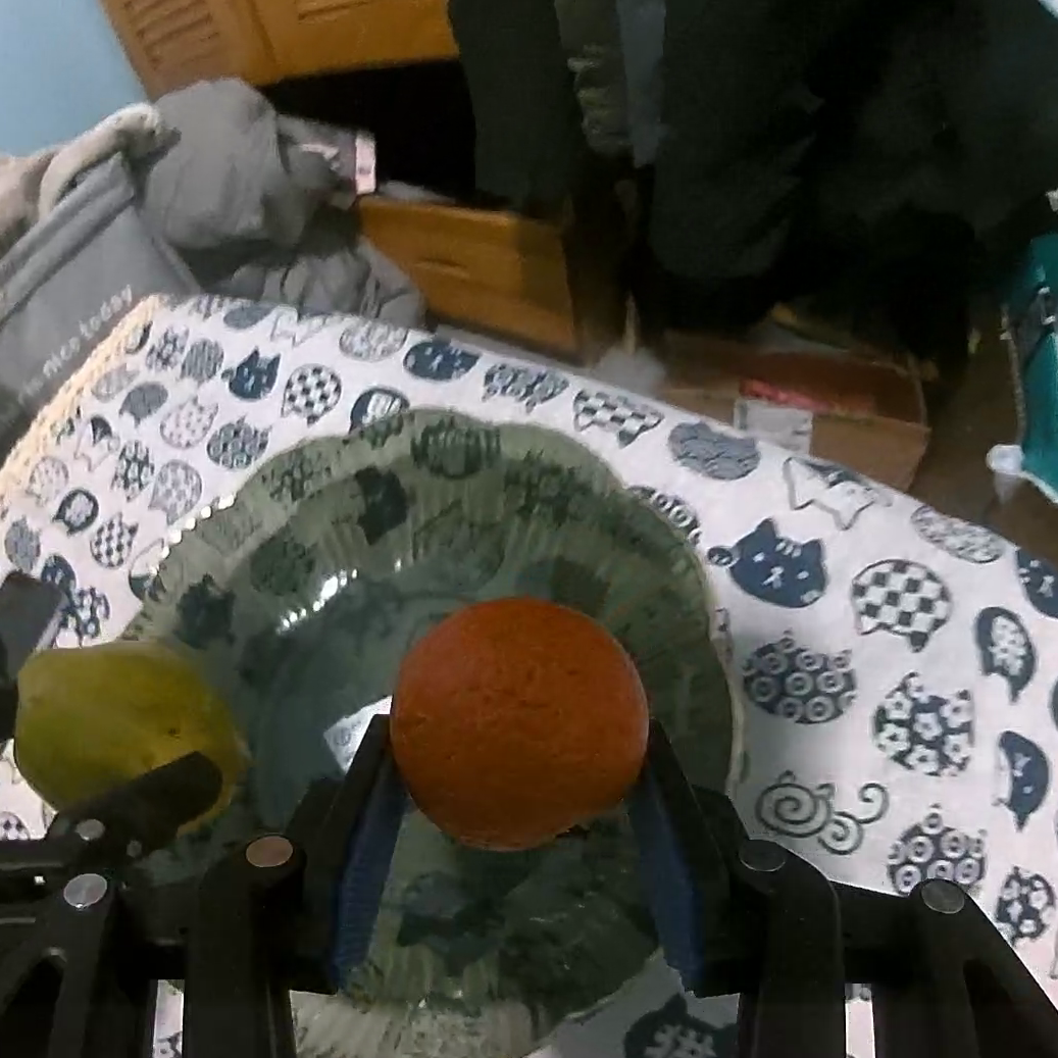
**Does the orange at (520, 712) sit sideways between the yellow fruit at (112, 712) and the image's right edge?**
Yes

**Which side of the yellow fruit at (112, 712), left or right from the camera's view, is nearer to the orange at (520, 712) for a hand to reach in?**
Right

